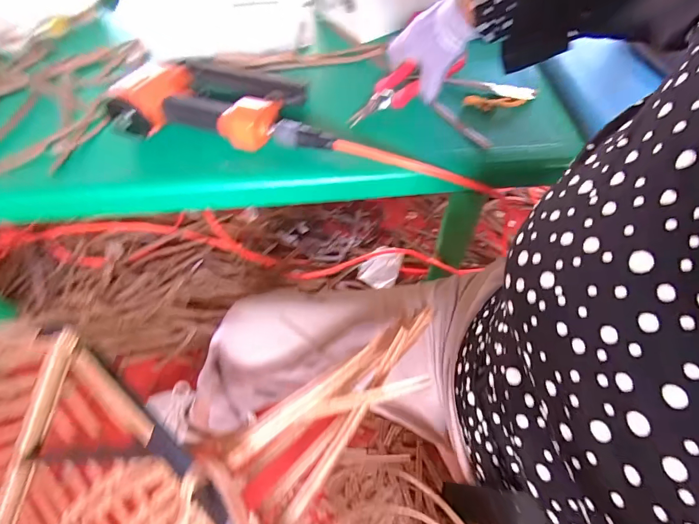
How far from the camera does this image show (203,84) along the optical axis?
0.516 meters

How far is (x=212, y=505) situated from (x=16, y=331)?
0.859ft

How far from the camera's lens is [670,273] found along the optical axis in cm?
15.0

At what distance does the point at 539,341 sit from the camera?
20.1cm

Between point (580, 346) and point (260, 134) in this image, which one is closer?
point (580, 346)

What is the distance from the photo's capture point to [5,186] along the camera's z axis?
1.475 ft

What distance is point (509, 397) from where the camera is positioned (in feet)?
0.813

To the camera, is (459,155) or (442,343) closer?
(442,343)

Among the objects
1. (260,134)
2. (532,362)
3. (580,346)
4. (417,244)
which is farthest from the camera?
(417,244)

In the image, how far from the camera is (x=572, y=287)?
0.186 m

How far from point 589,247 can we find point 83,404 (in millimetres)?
506

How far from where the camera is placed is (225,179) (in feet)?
1.508

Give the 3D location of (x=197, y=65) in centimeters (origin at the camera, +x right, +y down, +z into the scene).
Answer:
(-21.0, -27.2, 52.0)

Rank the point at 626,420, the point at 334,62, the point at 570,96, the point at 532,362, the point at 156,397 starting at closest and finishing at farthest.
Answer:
the point at 626,420 < the point at 532,362 < the point at 570,96 < the point at 334,62 < the point at 156,397

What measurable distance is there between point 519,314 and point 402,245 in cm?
76.6

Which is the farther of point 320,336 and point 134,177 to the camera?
point 134,177

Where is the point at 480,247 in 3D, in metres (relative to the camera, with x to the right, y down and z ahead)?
(0.338, -0.036, 0.974)

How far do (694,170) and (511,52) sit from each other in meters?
0.318

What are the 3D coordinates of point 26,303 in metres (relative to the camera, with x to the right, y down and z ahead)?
(-0.761, 0.097, 0.887)

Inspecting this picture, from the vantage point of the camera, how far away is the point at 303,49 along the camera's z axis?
1.957ft

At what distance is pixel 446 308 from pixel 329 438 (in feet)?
0.590

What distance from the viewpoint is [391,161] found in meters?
0.438

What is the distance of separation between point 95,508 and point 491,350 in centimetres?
44.6
